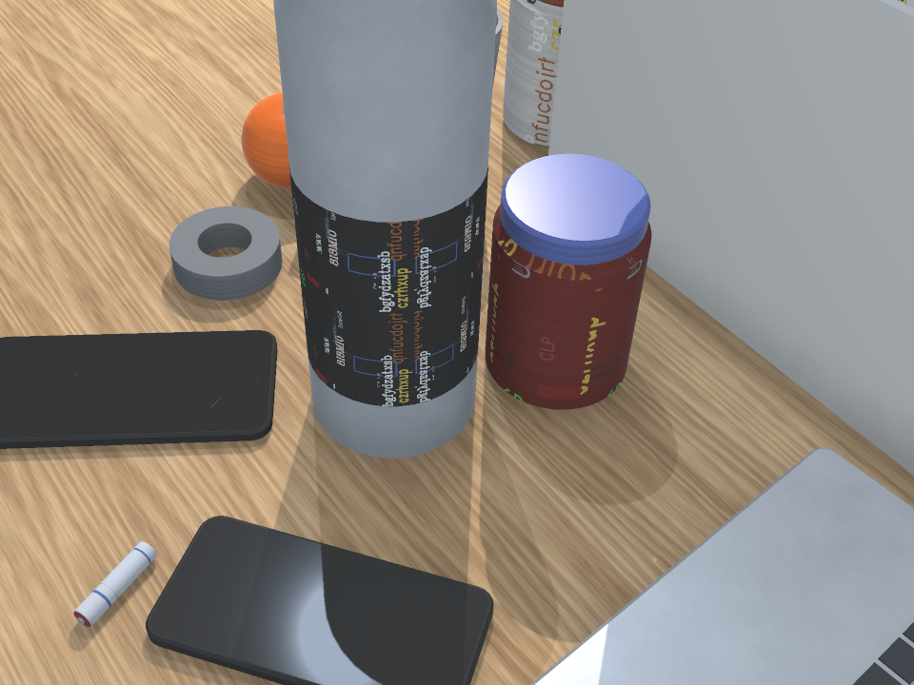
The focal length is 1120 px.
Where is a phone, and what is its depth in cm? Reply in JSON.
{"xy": [316, 612], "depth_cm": 50.1}
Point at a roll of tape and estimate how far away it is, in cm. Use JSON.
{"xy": [227, 270], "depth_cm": 64.6}
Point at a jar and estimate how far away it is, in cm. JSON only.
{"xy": [566, 280], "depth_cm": 52.9}
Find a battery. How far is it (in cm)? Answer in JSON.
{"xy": [114, 584], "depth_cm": 50.7}
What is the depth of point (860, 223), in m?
0.536
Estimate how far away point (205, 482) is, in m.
0.561
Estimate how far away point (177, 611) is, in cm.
50.0
